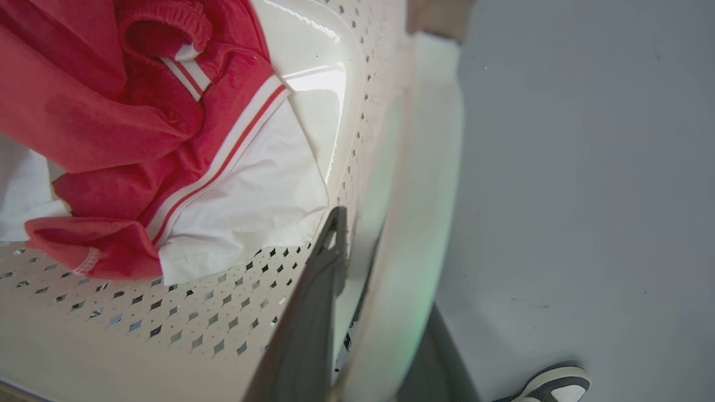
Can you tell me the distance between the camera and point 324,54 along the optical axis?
0.195 m

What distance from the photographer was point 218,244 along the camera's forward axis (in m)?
0.204

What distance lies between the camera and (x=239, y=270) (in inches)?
8.16

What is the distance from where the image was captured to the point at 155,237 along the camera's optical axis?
0.195 meters

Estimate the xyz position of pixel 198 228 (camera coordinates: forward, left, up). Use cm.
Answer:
(20.3, 11.6, -2.1)

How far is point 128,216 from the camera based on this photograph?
0.186 metres

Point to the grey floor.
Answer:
[587,168]

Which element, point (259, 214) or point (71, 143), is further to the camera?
point (259, 214)

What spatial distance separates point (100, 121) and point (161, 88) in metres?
0.047

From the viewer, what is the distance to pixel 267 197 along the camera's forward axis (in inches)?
8.42

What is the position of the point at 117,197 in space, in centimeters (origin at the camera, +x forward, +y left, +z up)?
(18.0, 15.8, 0.1)

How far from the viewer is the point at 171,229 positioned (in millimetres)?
199

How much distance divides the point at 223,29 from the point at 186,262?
0.538 ft

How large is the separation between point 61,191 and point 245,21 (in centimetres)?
15.9

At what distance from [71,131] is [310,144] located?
0.140 m

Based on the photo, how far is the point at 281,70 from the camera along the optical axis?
0.200m

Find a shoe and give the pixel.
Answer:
[551,384]
